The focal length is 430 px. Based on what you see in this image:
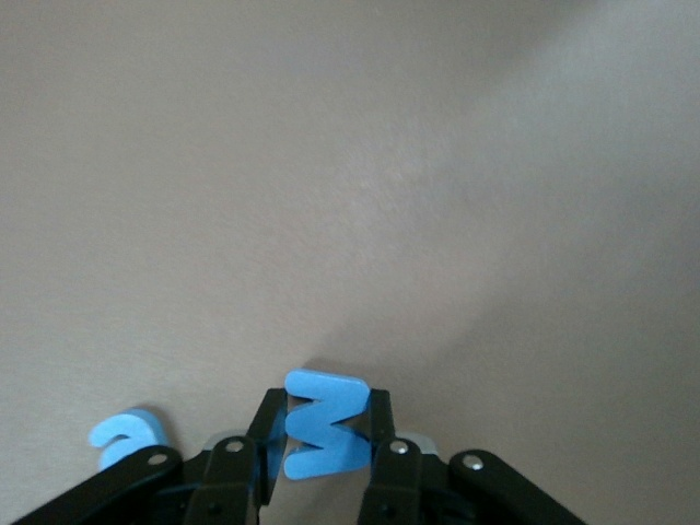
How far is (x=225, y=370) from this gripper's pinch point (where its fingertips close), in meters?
0.045

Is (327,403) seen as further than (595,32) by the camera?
No

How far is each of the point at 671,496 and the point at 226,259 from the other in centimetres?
19.4

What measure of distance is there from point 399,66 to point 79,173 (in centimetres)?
13.9

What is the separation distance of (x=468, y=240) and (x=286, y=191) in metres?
0.076

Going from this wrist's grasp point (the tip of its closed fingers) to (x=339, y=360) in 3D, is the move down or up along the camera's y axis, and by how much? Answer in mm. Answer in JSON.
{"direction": "up", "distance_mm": 26}

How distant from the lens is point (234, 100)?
175 mm

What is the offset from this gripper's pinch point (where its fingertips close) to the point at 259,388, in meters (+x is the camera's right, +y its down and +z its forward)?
(-0.026, -0.015, 0.000)

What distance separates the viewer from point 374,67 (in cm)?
17.6

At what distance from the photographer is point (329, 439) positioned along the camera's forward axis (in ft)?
0.501

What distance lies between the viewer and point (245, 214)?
6.72 inches

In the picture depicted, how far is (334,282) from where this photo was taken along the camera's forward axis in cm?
16.8

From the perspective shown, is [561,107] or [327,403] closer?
[327,403]

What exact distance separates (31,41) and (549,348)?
248mm

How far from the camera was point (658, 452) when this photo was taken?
162 millimetres

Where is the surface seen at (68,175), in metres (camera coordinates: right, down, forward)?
(-0.117, -0.038, 0.172)

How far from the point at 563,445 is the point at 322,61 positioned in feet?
0.597

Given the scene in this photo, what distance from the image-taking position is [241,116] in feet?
0.572

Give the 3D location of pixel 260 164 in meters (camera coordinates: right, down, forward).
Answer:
(-0.038, -0.042, 0.173)

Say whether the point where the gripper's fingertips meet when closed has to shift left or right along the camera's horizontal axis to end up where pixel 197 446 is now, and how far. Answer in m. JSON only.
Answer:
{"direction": "left", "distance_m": 0.050}

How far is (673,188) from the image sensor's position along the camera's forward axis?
0.563ft

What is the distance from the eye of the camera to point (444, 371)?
0.542 feet

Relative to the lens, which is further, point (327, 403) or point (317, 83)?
point (317, 83)

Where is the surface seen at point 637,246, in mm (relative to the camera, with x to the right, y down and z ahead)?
(114, -8, 169)

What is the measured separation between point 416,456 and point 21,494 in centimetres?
15.5
